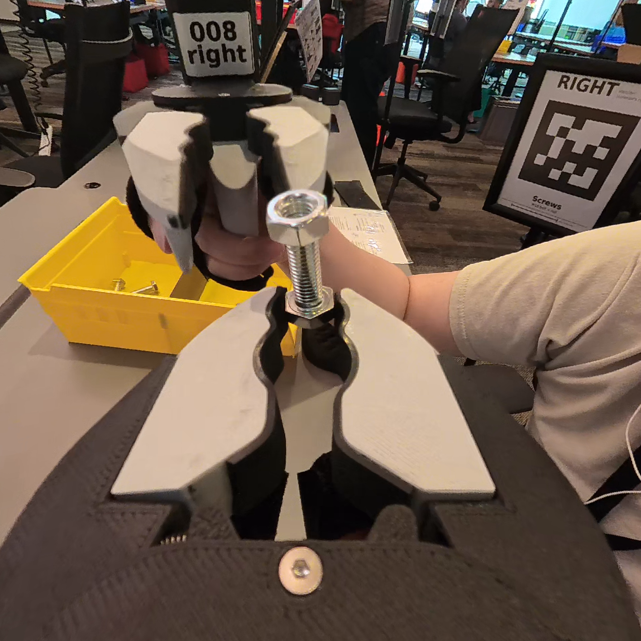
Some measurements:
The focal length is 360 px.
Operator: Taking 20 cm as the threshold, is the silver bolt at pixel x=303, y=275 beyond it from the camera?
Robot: no
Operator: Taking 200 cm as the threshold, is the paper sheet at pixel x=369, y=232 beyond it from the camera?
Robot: no
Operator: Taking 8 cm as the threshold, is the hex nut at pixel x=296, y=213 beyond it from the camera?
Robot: yes
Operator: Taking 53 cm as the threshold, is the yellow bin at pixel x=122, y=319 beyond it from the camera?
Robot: no
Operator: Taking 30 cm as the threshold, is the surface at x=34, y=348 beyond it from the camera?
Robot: yes
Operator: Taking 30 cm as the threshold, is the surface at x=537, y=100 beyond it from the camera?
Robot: yes
